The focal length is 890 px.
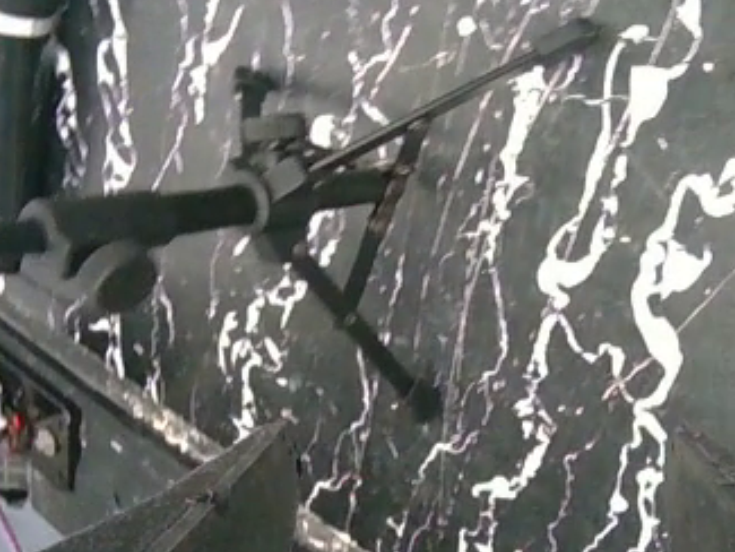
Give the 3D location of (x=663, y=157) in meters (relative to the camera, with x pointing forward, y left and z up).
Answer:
(0.297, -0.102, 0.041)

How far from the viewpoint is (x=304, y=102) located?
16.19 inches

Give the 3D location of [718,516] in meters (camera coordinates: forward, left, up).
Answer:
(0.106, -0.044, -0.030)

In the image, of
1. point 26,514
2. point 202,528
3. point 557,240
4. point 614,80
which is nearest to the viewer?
point 202,528

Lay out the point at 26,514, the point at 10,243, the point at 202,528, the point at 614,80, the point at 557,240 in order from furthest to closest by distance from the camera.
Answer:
the point at 26,514 → the point at 557,240 → the point at 614,80 → the point at 10,243 → the point at 202,528

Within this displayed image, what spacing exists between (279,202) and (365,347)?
0.352 ft

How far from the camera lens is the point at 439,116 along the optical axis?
0.36m

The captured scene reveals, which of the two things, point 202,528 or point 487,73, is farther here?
point 487,73

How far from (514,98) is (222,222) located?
119 mm

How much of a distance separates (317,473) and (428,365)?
4.07 inches

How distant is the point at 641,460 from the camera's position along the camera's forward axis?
0.32 meters

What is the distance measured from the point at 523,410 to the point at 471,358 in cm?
3.2

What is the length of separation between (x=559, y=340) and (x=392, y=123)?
0.378ft

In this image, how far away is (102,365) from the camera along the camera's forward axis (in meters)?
0.58

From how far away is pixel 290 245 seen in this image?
1.096 ft

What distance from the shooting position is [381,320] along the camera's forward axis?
403 mm

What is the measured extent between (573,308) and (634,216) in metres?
0.04

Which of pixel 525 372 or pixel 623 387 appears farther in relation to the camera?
pixel 525 372

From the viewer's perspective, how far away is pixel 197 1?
0.45 metres

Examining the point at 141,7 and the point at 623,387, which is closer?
the point at 623,387

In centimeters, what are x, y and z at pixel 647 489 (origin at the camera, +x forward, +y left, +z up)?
(32.4, -10.6, -8.1)

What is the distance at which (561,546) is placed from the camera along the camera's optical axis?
1.171ft

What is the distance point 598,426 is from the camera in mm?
334
